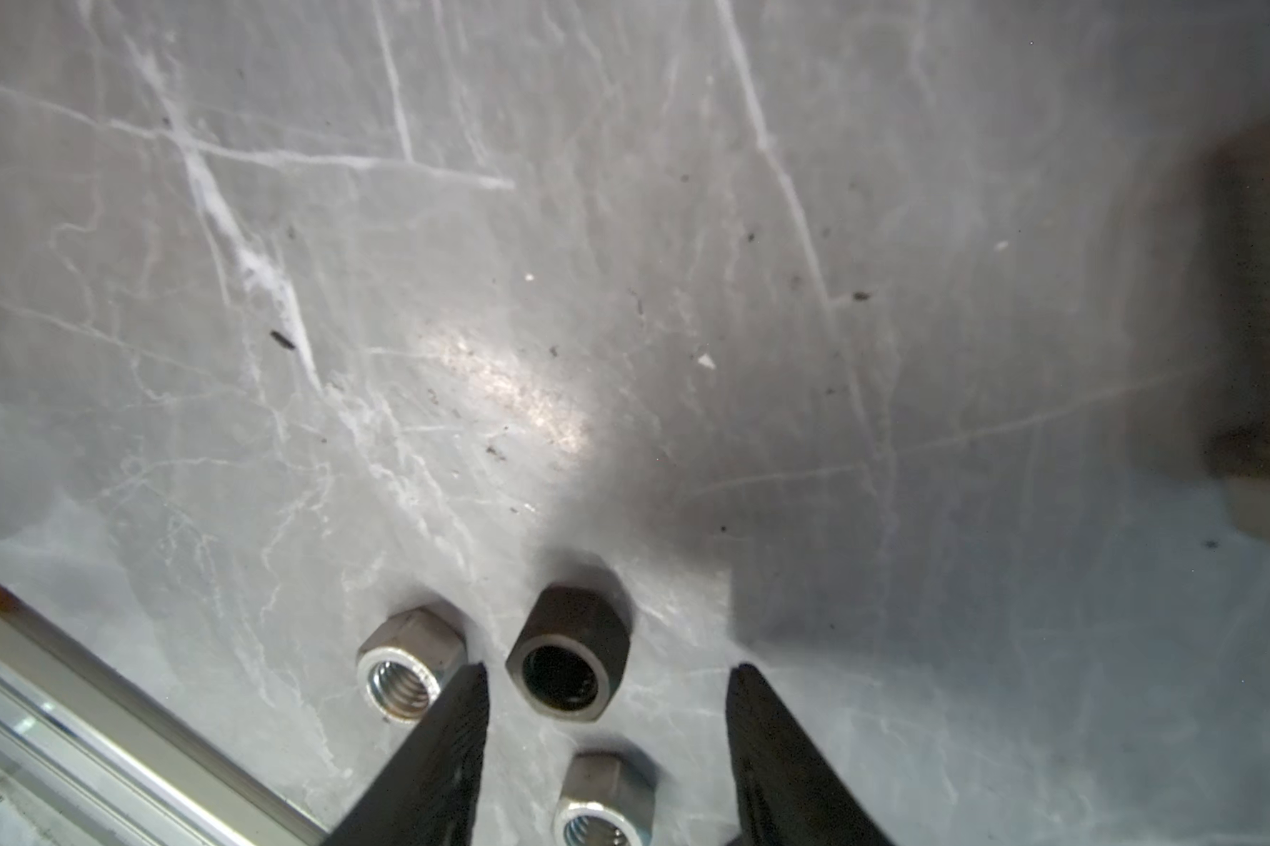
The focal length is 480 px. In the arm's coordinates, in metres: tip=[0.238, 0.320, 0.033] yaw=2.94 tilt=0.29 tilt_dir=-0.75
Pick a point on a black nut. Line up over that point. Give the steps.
Black nut: pixel (567, 662)
Spot straight below the gripper: (609, 665)
Offset right in the picture ~ -0.011 m
Offset up in the picture ~ -0.005 m
Picture right, in the arm's axes = (cos(yaw), sin(yaw)) = (cos(2.94), sin(2.94)) = (-0.980, 0.200)
Picture up, in the arm's axes = (-sin(yaw), cos(yaw)) = (-0.200, -0.980)
Move = offset right * picture right + offset up * picture up = -0.011 * (-0.980, 0.200) + (-0.005) * (-0.200, -0.980) = (0.012, 0.003) m
Goal = tip + move = (0.238, 0.320) + (0.012, 0.003) = (0.250, 0.323) m
Distance to move = sqrt(0.012**2 + 0.003**2) = 0.012 m
Lined up before the move (within 0.02 m)? 0.012 < 0.02, so yes
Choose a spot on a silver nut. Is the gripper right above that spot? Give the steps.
Silver nut: pixel (410, 658)
Spot straight below the gripper: (609, 665)
Offset right in the picture ~ -0.047 m
Offset up in the picture ~ -0.008 m
Picture right, in the arm's axes = (cos(yaw), sin(yaw)) = (cos(2.94), sin(2.94)) = (-0.980, 0.200)
Picture up, in the arm's axes = (-sin(yaw), cos(yaw)) = (-0.200, -0.980)
Move = offset right * picture right + offset up * picture up = -0.047 * (-0.980, 0.200) + (-0.008) * (-0.200, -0.980) = (0.048, -0.002) m
Goal = tip + move = (0.238, 0.320) + (0.048, -0.002) = (0.286, 0.318) m
Distance to move = sqrt(0.048**2 + (-0.002)**2) = 0.048 m
Lined up (within 0.02 m)? 0.048 >= 0.02, so no
